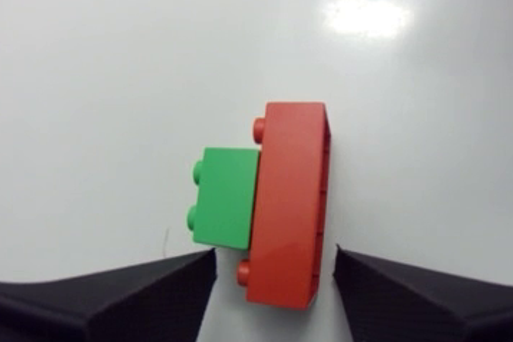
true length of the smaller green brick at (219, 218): 3.0 centimeters
